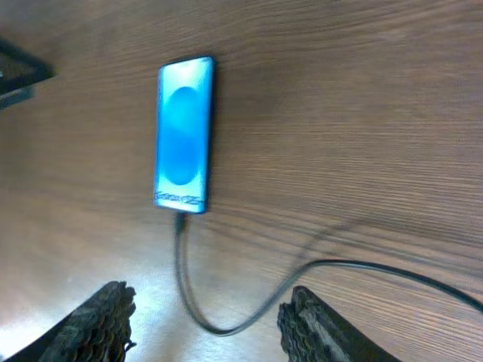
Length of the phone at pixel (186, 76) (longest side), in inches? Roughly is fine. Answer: 6 inches.
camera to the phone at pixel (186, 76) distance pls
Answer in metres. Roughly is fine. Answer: 0.34 metres.
